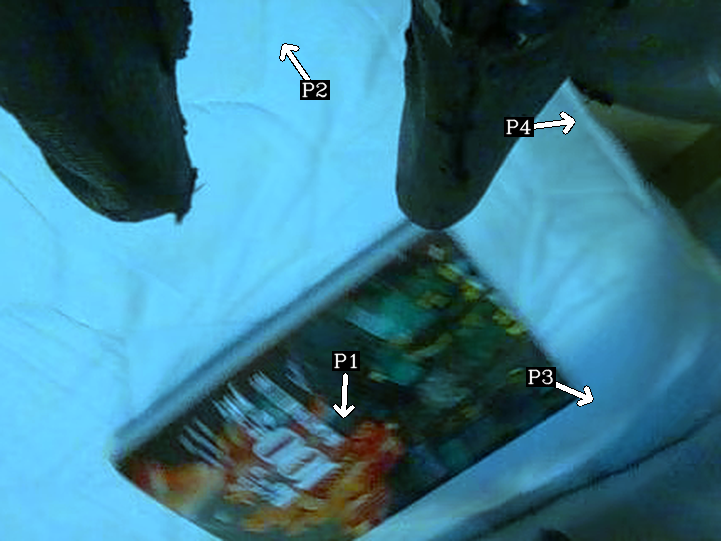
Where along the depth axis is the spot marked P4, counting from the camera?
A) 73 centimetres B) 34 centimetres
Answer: B) 34 centimetres
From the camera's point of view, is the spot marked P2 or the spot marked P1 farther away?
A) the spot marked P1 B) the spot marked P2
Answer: A) the spot marked P1
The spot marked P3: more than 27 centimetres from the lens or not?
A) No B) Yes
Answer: B) Yes
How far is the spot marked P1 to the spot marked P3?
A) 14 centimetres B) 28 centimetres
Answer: A) 14 centimetres
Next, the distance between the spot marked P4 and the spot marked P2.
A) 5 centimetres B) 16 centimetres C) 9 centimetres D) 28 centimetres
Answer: B) 16 centimetres
